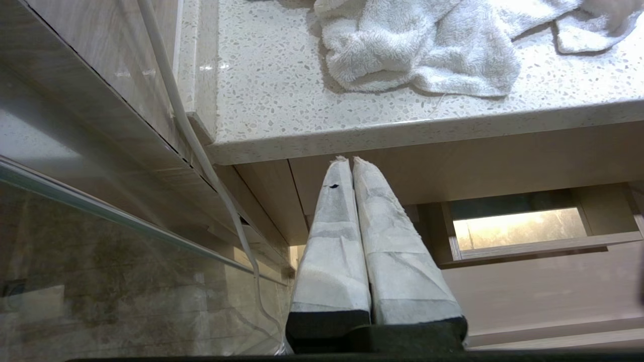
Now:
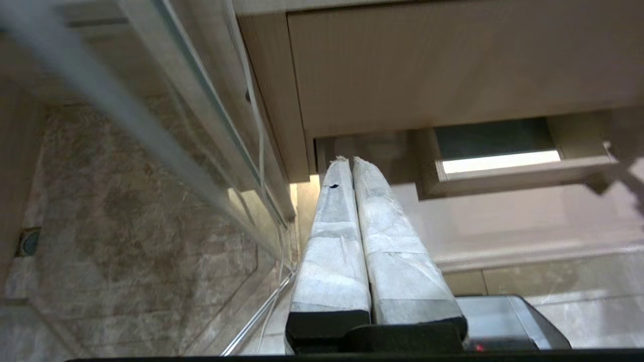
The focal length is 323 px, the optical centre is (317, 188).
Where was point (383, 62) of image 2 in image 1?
[401, 175]
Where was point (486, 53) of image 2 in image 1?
[521, 163]
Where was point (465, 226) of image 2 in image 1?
[480, 301]
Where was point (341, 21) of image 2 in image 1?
hidden
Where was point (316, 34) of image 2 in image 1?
[324, 164]
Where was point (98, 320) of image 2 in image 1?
out of view
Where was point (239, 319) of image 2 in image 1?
out of view
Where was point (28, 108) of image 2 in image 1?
hidden
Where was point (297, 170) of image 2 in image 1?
[299, 238]
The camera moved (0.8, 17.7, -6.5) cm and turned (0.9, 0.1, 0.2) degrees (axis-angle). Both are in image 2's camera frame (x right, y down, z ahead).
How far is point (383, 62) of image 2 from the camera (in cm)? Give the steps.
Same point in image 1: (401, 175)
Lens distortion: small
Without the rotation = (401, 175) rotated by (-0.9, -0.1, -0.2) degrees = (400, 180)
Shift in y = 180 - 62 = 118 px
Pixels from centre = 180 - 188 = -8 px
Depth = (focal length * move down - pixels from centre * move ahead) / shift = (323 * 17.7 - (-8) * (-6.5)) / 118 = (5717.1 - 52) / 118 = 5665.1 / 118 = 48.0 cm
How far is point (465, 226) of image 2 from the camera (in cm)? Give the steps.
Same point in image 1: (480, 301)
Lens distortion: small
Without the rotation = (480, 301) rotated by (-0.9, -0.1, -0.2) degrees = (481, 306)
Shift in y = 306 - 226 = 80 px
Pixels from centre = 306 - 188 = 118 px
Depth = (focal length * move down - pixels from centre * move ahead) / shift = (323 * 17.7 - 118 * (-6.5)) / 80 = (5717.1 - (-767)) / 80 = 6484.1 / 80 = 81.1 cm
